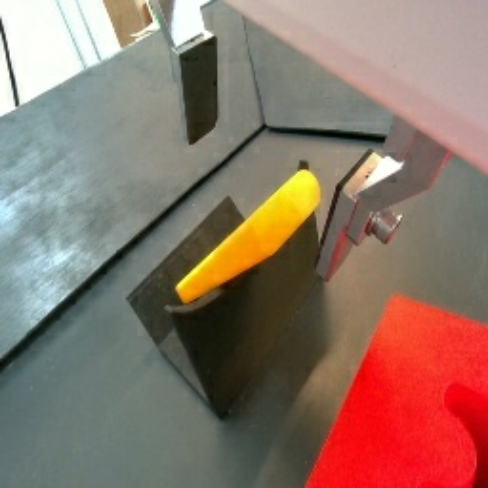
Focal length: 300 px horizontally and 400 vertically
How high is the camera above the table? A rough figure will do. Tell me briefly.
It's 166 mm up.
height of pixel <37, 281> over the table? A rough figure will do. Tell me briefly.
It's 32 mm up.
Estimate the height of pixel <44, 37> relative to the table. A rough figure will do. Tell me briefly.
It's 194 mm up.
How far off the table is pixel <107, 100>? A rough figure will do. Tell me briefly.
It's 113 mm up.
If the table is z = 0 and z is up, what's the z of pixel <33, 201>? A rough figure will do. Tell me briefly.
Its height is 79 mm.
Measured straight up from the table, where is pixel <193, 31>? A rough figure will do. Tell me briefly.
Its height is 155 mm.
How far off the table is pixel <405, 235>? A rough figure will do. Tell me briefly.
It's 0 mm up.
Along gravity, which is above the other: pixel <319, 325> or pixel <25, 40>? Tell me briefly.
Pixel <25, 40> is higher.
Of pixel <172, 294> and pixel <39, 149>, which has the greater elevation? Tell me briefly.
It's pixel <39, 149>.
